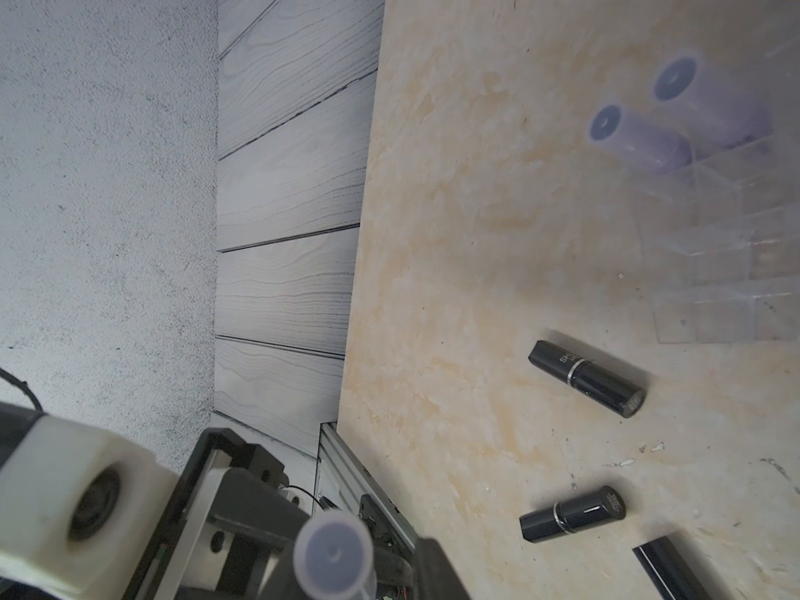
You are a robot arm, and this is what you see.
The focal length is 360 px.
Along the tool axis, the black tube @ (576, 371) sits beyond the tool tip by 14.7 centimetres.
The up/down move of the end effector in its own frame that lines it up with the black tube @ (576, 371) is 3.6 centimetres down.
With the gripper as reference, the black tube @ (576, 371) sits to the right.
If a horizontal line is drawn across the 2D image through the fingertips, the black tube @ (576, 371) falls above it.
